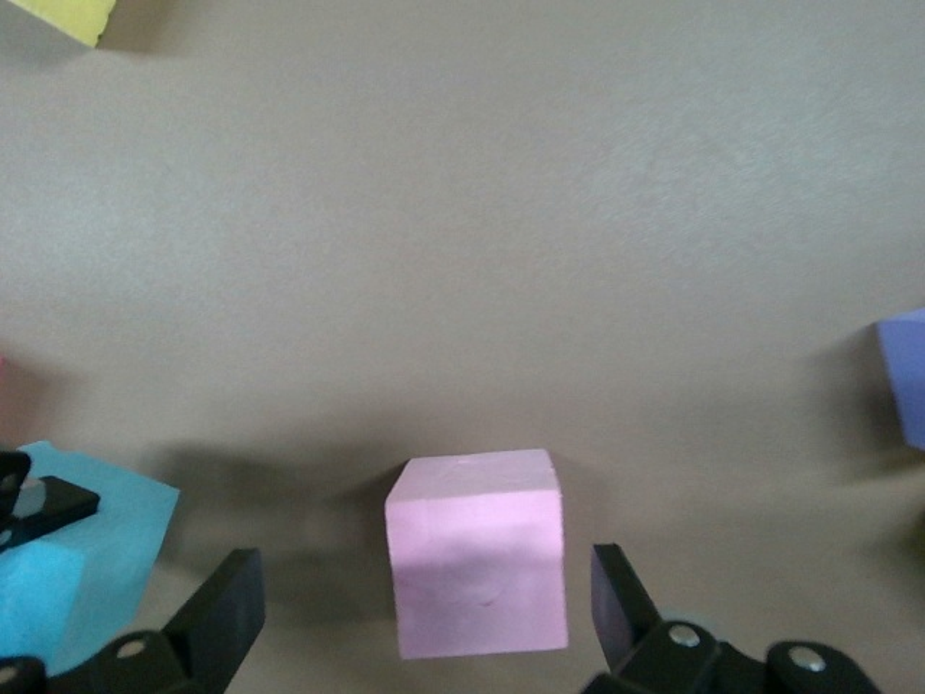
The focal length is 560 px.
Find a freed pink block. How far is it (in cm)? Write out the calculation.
Position in the image: (473, 521)
Endpoints: (390, 560), (562, 548)
Size in pixels = sqrt((562 - 390)**2 + (560 - 548)**2) = 172 px
Physical size ~ 5.7 cm
Depth = focal length * physical size / size in pixels = 560 * 5.7 / 172 = 18.6 cm
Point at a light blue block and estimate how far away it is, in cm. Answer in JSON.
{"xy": [72, 586], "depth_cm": 18.0}
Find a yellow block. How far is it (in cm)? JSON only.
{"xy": [72, 22], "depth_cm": 24.2}
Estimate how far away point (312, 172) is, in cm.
25.3
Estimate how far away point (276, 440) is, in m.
0.262
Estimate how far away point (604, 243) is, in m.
0.249
